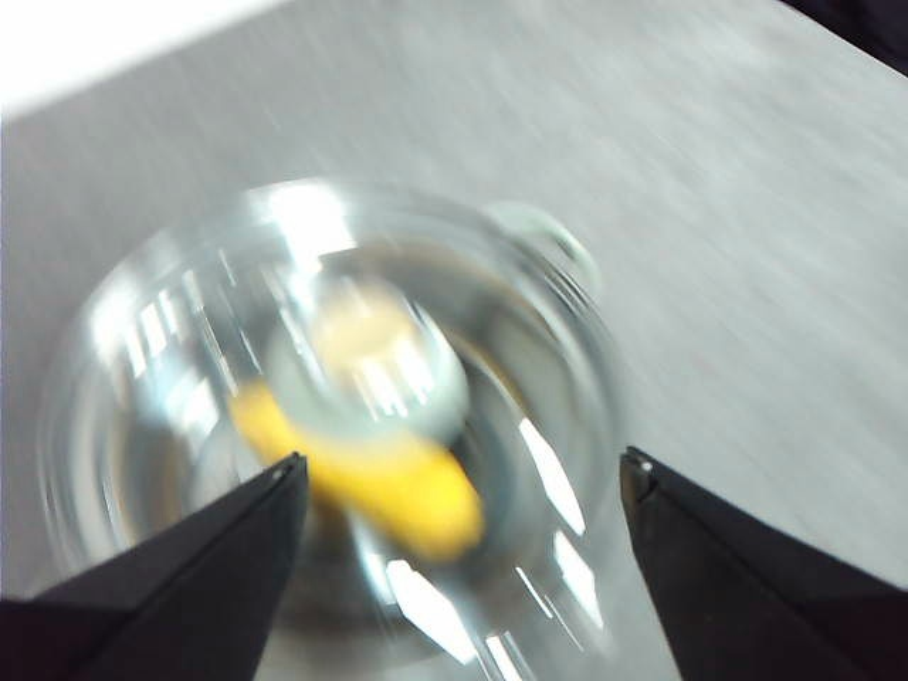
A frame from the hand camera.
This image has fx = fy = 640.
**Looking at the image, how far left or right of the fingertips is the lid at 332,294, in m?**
left: 0.049 m

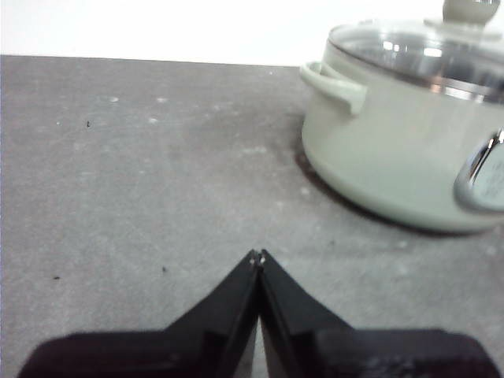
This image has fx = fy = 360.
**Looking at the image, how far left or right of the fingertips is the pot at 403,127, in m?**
right: 0.116 m

